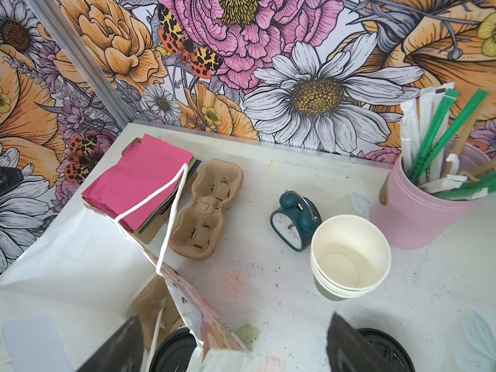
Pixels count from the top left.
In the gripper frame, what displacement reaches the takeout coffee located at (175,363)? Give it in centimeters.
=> Left 6.6 cm / down 19.3 cm / forward 9.5 cm
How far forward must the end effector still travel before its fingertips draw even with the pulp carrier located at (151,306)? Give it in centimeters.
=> ~23.5 cm
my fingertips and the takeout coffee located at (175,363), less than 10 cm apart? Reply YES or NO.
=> NO
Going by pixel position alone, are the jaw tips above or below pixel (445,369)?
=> Above
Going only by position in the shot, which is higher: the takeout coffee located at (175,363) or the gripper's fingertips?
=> The gripper's fingertips
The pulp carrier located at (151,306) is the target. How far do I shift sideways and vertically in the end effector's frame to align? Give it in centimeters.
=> Left 15.1 cm / down 27.4 cm
